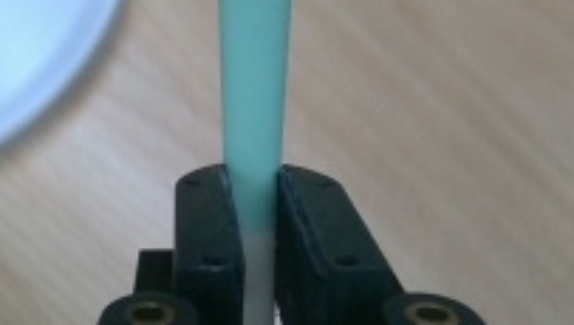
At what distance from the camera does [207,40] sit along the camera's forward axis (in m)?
0.240

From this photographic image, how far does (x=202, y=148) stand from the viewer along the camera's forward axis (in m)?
0.223

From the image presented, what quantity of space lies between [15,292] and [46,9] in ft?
0.347

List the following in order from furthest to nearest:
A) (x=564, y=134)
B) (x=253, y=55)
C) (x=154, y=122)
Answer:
(x=564, y=134), (x=154, y=122), (x=253, y=55)

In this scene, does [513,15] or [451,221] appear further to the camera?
[513,15]

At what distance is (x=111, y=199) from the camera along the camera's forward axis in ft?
0.691

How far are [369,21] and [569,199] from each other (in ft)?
0.324

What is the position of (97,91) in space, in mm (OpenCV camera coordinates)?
(-71, -27, 225)

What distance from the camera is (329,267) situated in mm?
76

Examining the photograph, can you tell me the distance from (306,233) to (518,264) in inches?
6.29

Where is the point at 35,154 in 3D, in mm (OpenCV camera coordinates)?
(-91, -3, 212)

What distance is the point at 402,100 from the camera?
0.241 meters

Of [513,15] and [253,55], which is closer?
[253,55]

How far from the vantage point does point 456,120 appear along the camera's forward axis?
0.241 meters

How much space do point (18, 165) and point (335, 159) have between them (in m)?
0.114

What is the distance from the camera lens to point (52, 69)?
0.214m

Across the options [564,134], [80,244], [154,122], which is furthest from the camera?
[564,134]

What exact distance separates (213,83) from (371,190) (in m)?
0.071

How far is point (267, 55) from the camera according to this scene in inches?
3.45

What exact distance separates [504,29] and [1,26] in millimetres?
196

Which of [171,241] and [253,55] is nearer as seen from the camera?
[253,55]

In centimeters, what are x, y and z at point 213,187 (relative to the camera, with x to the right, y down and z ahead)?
(-1.2, 0.4, 9.6)

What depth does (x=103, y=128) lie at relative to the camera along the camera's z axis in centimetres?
22.0
